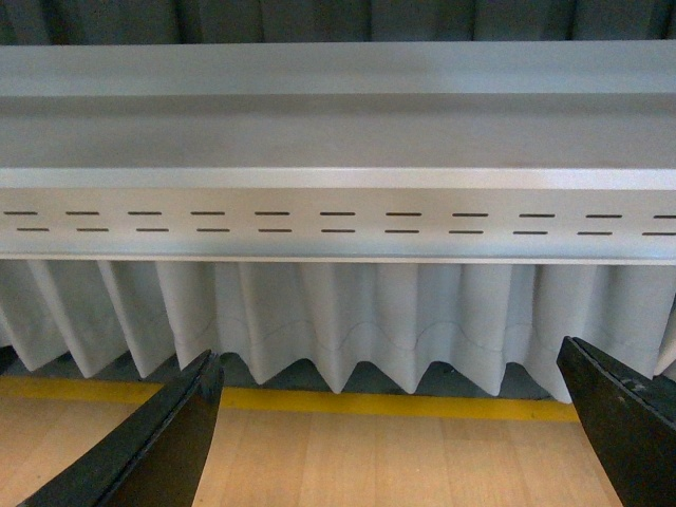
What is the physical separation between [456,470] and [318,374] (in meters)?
0.306

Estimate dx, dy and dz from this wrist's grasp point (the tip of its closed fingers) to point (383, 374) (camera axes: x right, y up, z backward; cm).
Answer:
(8.3, -20.9, -74.1)

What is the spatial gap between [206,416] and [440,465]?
2.292 ft

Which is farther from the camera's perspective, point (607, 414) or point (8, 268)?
point (8, 268)

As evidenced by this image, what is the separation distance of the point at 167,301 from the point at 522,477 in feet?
2.150

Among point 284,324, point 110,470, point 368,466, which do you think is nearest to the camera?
point 110,470

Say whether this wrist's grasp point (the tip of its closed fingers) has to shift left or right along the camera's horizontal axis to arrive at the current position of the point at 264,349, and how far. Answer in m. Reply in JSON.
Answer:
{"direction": "left", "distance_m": 0.143}

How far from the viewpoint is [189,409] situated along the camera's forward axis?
8.2 centimetres

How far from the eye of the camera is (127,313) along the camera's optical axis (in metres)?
0.763

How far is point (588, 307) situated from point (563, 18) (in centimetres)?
45.0

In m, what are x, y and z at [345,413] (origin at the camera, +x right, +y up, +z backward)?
(0.014, -0.284, -0.771)

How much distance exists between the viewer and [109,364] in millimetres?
892

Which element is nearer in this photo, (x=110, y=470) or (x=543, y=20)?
(x=110, y=470)

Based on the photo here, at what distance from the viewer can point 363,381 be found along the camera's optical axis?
835 millimetres

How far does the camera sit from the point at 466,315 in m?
0.741

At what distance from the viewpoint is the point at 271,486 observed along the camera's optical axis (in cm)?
67.1

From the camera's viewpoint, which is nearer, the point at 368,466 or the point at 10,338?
the point at 368,466

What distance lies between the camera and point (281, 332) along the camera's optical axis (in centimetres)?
78.6

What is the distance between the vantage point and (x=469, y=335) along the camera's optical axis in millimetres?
756

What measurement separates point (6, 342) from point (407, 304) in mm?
811

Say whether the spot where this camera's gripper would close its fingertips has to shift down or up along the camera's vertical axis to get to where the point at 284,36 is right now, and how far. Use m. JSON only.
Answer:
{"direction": "up", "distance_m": 0.312}

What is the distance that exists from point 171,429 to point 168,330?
0.832m

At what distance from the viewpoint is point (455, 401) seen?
78.9 centimetres

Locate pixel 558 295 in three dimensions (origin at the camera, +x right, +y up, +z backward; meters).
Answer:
(0.362, -0.060, -0.689)

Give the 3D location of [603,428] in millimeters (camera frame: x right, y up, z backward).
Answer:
(54, -34, -84)

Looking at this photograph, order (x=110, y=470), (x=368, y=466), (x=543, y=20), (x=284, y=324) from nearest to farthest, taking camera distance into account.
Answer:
(x=110, y=470), (x=543, y=20), (x=368, y=466), (x=284, y=324)

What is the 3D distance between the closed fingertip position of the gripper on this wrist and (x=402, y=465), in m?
0.676
